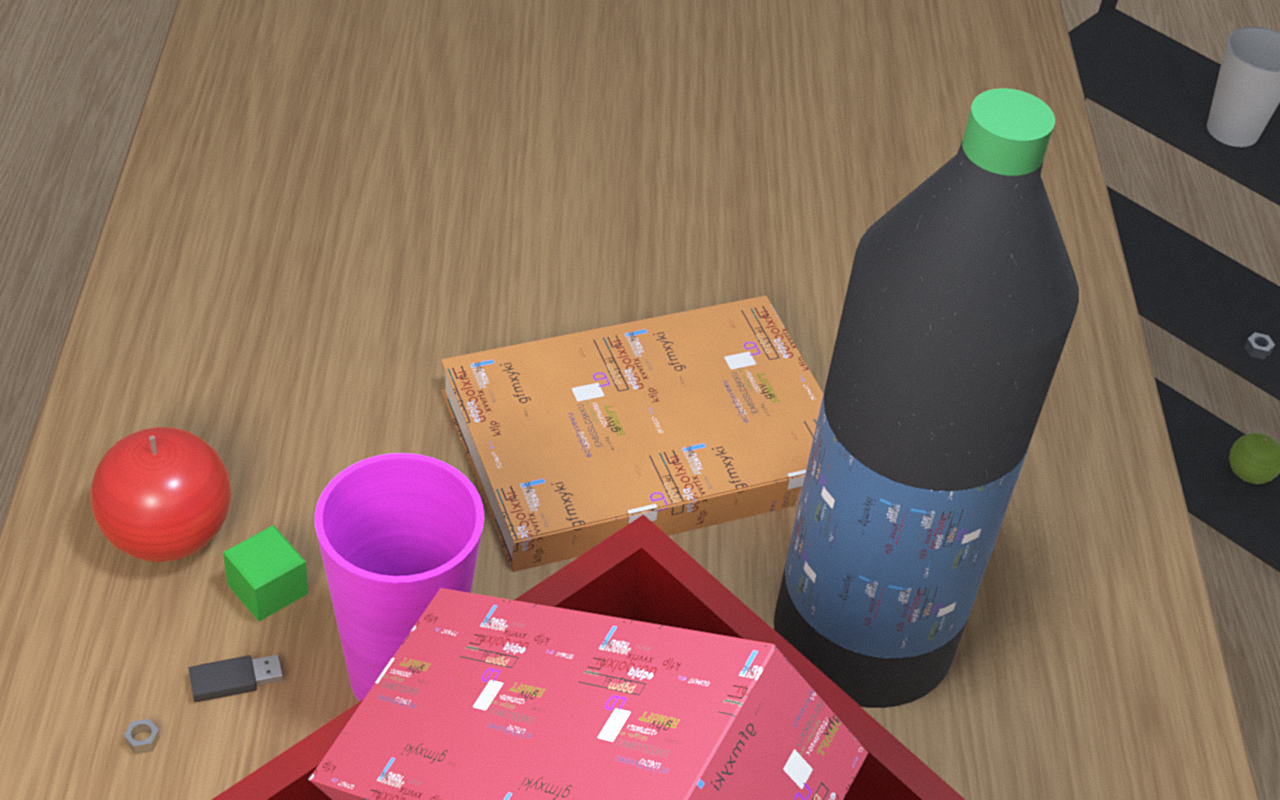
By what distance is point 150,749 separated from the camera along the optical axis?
796 millimetres

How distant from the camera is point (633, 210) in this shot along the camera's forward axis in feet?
3.52

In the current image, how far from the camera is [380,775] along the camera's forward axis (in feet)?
2.16

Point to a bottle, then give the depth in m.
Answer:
[929,410], 0.701 m

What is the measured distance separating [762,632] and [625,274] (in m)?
0.32

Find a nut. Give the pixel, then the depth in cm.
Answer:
(138, 729), 80.1 cm

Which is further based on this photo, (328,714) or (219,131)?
(219,131)

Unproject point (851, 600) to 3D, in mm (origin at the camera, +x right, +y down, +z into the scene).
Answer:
(92, 88, 794)

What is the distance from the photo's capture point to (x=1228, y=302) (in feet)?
6.82

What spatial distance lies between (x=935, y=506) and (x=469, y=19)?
23.12 inches

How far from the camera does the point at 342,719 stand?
0.73 m

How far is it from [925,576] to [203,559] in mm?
345

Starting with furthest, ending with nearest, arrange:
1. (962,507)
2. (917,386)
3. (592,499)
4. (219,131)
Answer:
(219,131), (592,499), (962,507), (917,386)

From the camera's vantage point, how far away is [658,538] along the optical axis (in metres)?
0.81

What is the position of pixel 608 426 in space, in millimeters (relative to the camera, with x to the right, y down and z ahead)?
(-16, 13, 921)

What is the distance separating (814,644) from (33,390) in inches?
61.04

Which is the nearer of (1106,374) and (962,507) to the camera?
(962,507)

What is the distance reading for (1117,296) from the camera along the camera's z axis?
1.06 m

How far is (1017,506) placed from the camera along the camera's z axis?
93.8 cm
